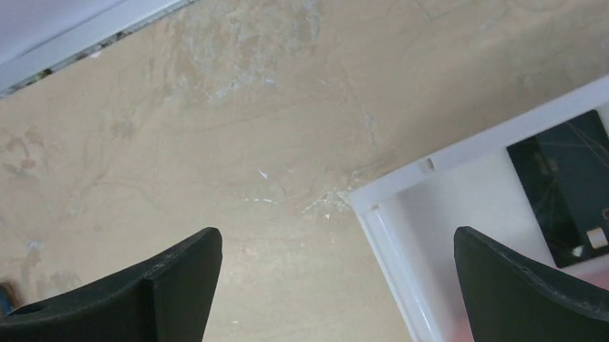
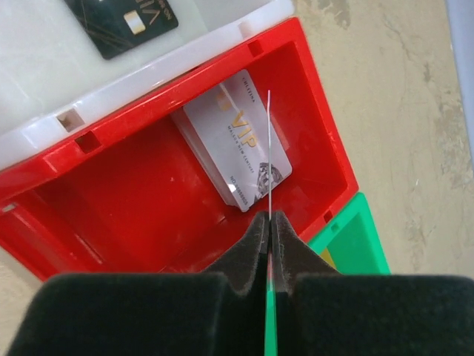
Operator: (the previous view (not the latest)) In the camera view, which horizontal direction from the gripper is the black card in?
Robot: Right.
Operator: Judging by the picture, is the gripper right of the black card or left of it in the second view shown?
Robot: Right.
